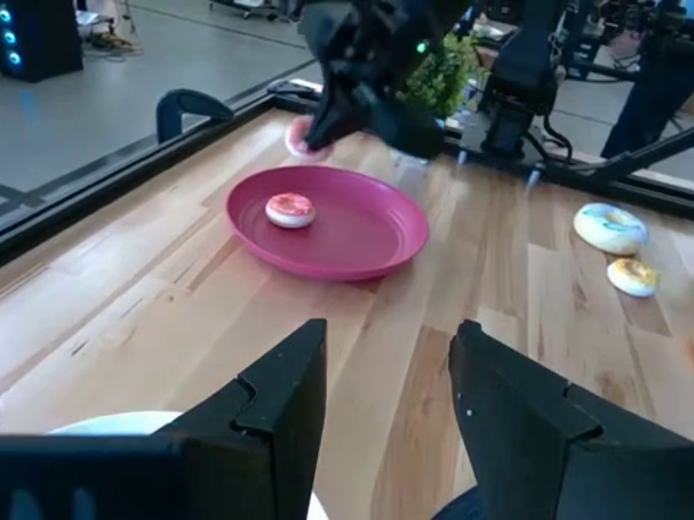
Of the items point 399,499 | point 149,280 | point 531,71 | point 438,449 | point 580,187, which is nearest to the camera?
point 399,499

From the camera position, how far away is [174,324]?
343 millimetres

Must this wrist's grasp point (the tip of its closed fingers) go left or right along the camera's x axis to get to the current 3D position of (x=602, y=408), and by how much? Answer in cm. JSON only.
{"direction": "right", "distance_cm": 2.5}

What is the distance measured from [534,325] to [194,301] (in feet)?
0.941

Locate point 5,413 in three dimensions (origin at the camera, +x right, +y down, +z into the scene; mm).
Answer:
(-194, 88, 266)

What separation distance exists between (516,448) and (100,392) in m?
0.283

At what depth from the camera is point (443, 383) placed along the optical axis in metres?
0.335

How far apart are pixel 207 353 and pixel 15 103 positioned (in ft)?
11.223

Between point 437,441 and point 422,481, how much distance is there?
0.101 ft

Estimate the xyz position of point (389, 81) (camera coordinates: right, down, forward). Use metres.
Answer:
(0.036, -0.150, 0.393)

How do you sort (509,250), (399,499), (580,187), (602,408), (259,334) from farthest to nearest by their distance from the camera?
1. (580,187)
2. (509,250)
3. (259,334)
4. (399,499)
5. (602,408)

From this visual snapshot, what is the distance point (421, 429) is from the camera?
0.298m

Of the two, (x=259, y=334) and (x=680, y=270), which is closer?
(x=259, y=334)

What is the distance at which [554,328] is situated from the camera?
40.5 cm

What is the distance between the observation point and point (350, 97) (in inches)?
16.32

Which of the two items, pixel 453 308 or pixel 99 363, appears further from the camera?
pixel 453 308

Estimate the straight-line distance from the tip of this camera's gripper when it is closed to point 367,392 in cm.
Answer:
22.1

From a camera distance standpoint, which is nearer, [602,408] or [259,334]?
[602,408]

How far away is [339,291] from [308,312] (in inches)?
1.59

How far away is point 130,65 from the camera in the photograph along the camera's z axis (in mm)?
3905

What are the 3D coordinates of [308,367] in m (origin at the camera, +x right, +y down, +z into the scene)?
(-0.006, 0.018, 0.080)

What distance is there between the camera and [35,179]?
2231mm

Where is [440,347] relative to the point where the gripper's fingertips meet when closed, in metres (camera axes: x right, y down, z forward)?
(0.061, 0.048, 0.255)

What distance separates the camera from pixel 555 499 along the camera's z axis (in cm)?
6.2

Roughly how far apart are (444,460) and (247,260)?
237 mm

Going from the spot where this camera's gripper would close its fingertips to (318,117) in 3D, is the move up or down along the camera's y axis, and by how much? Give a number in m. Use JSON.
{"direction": "up", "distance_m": 0.153}

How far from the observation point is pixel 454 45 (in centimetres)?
61.1
